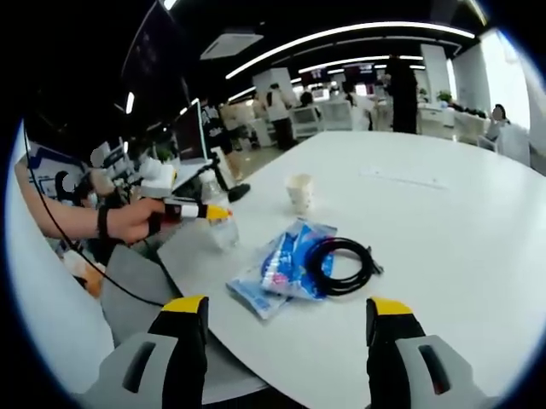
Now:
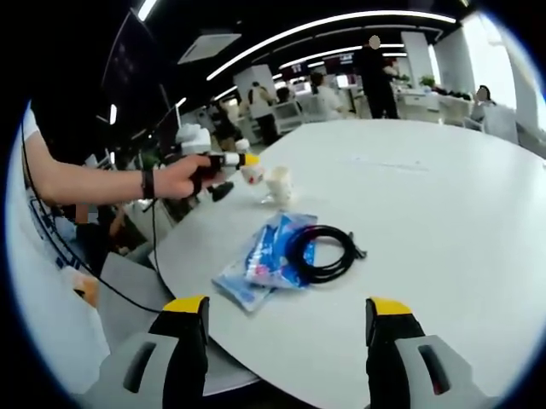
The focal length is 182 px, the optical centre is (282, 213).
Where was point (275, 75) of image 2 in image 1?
[294, 79]
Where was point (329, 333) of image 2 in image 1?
[343, 345]
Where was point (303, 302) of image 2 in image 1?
[319, 313]
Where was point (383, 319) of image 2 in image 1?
on the gripper
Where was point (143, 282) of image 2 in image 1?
[151, 278]
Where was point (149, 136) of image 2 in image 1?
[164, 129]
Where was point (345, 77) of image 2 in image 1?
[363, 86]
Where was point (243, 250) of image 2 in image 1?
[260, 255]
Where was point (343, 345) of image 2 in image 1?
[355, 357]
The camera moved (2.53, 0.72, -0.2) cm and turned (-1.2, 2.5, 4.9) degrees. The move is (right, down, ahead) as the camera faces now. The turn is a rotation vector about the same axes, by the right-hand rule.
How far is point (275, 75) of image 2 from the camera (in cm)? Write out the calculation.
In image 1: (294, 79)
Lens distortion: too large to triangulate
Estimated depth ~ 399.3 cm
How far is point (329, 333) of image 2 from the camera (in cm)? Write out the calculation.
In image 1: (343, 345)
Lens distortion: too large to triangulate
Estimated depth ~ 19.5 cm
